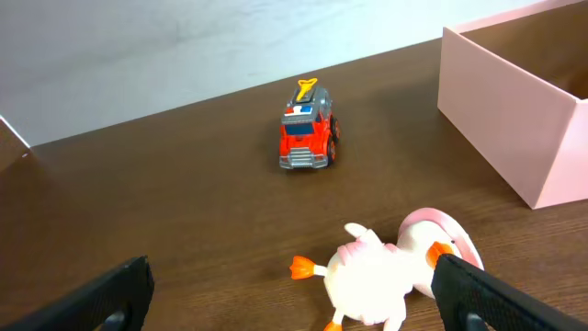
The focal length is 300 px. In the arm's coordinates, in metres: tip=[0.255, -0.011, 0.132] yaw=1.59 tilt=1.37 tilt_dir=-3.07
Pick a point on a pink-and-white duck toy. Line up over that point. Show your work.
Pink-and-white duck toy: pixel (374, 270)
Spot straight below the gripper: below the image
Error right in the image ~ 0.031 m
Error up in the image ~ 0.055 m
Image right, in the arm's axes = (cos(yaw), sin(yaw)) = (cos(1.59), sin(1.59)) = (-0.019, 1.000)
Image up, in the arm's axes = (-sin(yaw), cos(yaw)) = (-1.000, -0.019)
Move = error right * image right + error up * image up = 0.031 * (-0.019, 1.000) + 0.055 * (-1.000, -0.019) = (-0.056, 0.030) m
Target = tip + move = (0.255, -0.011) + (-0.056, 0.030) = (0.199, 0.019) m
Distance to move = sqrt((-0.056)**2 + 0.030**2) = 0.064 m
Lined up already (within 0.02 m)? 0.064 >= 0.02, so no
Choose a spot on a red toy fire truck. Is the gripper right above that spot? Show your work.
Red toy fire truck: pixel (310, 131)
Spot straight below the gripper: below the image
Error right in the image ~ -0.003 m
Error up in the image ~ 0.224 m
Image right, in the arm's axes = (cos(yaw), sin(yaw)) = (cos(1.59), sin(1.59)) = (-0.019, 1.000)
Image up, in the arm's axes = (-sin(yaw), cos(yaw)) = (-1.000, -0.019)
Move = error right * image right + error up * image up = -0.003 * (-0.019, 1.000) + 0.224 * (-1.000, -0.019) = (-0.224, -0.007) m
Target = tip + move = (0.255, -0.011) + (-0.224, -0.007) = (0.031, -0.018) m
Distance to move = sqrt((-0.224)**2 + (-0.007)**2) = 0.224 m
Lined up (within 0.02 m)? 0.224 >= 0.02, so no
